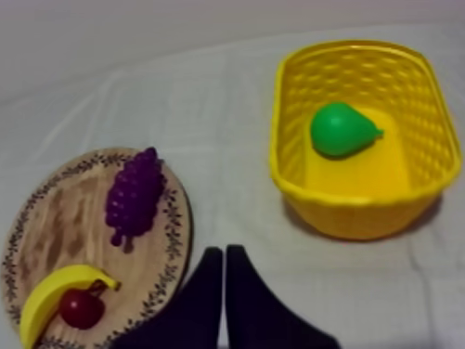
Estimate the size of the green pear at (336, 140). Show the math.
Actual span ≈ 6.8 cm
Endpoints: (325, 157), (357, 111)
Apparent span = √((357 - 325)² + (157 - 111)²) = 56 px
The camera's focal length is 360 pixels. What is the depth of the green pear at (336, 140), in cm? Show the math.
Distance from the camera = focal length · actual span / apparent span = 360 · 6.8 / 56 = 43.7 cm
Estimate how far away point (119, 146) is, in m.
0.531
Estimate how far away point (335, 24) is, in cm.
59.1
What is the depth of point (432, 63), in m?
0.503
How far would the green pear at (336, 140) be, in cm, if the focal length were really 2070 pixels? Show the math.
Distance from the camera = focal length · actual span / apparent span = 2070 · 6.8 / 56 = 251.4 cm
